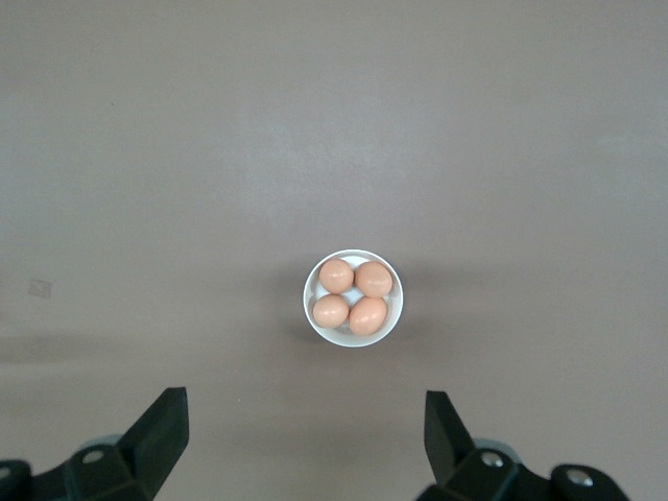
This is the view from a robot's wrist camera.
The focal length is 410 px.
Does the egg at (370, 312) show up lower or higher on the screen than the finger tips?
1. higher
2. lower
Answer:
1.
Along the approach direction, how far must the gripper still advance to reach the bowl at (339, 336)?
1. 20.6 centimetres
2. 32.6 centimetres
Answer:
2.
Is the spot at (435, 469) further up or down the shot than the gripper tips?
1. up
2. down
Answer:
2.
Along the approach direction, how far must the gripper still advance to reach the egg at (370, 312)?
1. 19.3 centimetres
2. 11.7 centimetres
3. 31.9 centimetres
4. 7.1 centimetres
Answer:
3.
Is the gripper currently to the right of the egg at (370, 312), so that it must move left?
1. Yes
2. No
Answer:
2.
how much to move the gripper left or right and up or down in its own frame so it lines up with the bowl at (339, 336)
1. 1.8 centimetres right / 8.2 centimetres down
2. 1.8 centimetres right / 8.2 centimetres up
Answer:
1.
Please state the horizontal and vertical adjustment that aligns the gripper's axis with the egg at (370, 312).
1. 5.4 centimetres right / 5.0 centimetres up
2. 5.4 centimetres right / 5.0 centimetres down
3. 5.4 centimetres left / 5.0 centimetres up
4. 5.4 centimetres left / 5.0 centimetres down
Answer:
2.
